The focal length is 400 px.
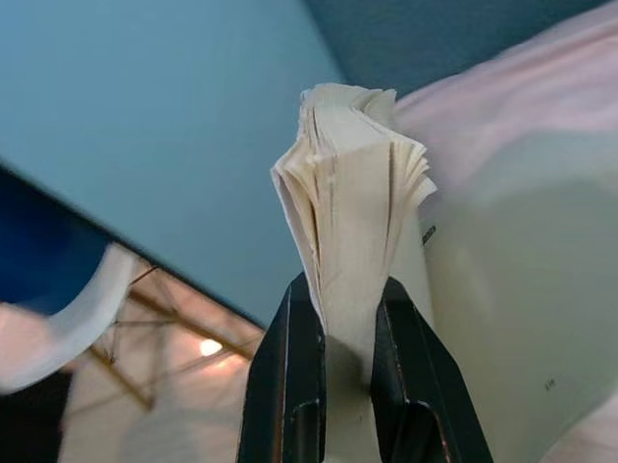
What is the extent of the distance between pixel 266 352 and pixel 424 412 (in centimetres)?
2.8

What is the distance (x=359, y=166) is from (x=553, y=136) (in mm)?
250

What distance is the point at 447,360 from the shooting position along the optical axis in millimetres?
72

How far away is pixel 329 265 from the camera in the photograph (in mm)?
76

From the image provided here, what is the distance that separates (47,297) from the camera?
85.8 cm

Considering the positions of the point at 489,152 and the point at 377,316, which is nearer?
the point at 377,316

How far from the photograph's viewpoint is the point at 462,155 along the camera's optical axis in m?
0.304

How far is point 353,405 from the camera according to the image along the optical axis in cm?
8.3

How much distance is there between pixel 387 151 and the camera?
0.250 ft

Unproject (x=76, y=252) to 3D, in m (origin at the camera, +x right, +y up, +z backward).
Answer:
(-0.506, -0.046, -0.856)

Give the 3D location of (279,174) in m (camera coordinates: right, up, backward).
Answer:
(-0.006, 0.011, -0.076)

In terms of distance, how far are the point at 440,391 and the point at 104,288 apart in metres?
0.854

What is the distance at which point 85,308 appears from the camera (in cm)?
80.1

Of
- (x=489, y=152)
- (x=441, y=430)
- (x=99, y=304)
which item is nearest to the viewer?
(x=441, y=430)

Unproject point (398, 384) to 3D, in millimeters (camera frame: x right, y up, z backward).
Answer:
(15, -26, -68)

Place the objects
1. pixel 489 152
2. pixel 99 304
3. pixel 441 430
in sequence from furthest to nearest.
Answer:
1. pixel 99 304
2. pixel 489 152
3. pixel 441 430

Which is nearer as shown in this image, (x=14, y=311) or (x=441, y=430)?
(x=441, y=430)

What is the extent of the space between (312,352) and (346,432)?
0.026 metres

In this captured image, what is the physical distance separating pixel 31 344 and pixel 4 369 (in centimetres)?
7.6

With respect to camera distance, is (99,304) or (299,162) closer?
(299,162)

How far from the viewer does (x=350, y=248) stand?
0.250ft

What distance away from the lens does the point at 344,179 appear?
0.245ft
